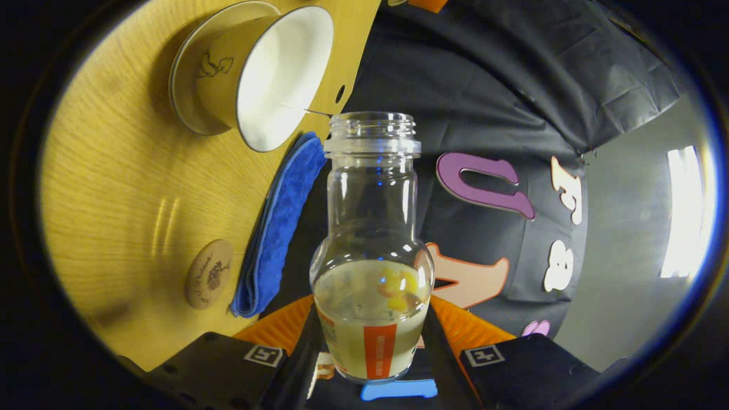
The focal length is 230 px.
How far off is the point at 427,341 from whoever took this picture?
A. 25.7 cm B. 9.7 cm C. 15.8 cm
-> B
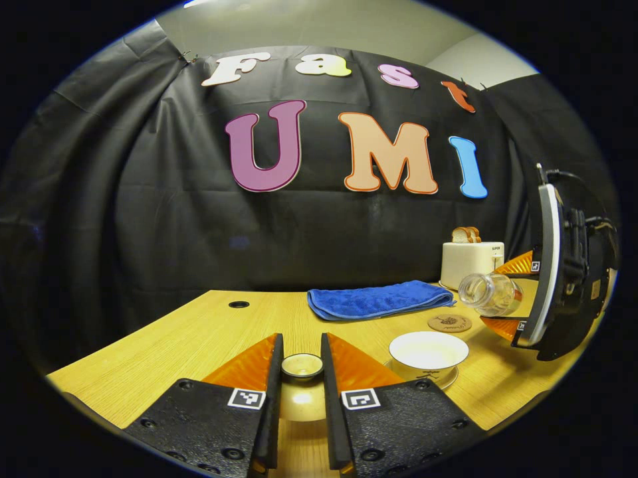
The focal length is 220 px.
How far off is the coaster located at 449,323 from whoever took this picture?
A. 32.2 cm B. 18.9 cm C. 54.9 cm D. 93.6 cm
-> A
